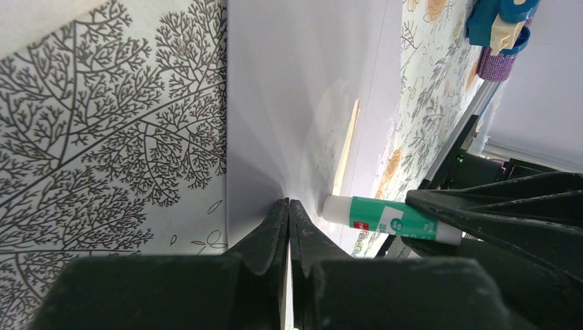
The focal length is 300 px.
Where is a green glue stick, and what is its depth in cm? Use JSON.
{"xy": [379, 216], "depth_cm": 16.7}
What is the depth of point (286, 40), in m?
0.12
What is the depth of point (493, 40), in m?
0.28
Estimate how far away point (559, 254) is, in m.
0.10
